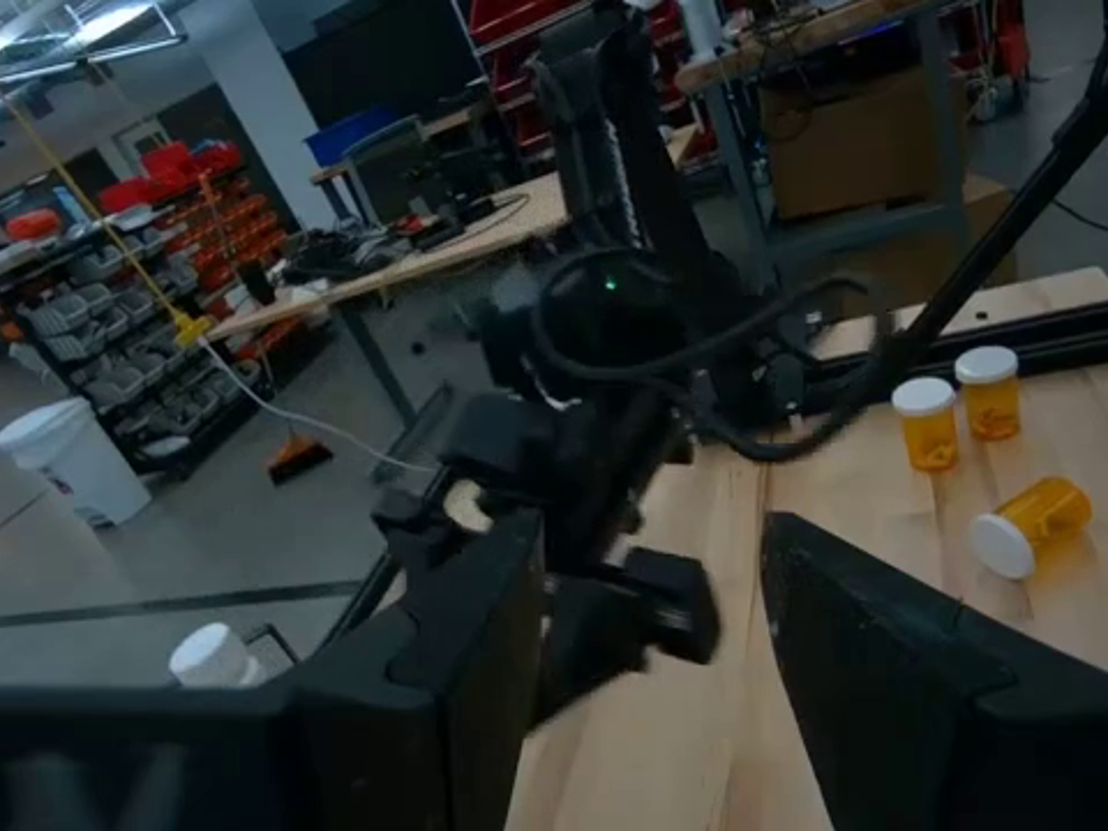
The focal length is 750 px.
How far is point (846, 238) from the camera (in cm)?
224.8
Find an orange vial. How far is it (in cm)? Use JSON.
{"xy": [1044, 515], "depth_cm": 50.3}
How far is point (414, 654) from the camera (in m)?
0.064
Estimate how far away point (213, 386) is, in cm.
408.5
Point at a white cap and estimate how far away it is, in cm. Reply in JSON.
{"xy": [989, 365], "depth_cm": 60.4}
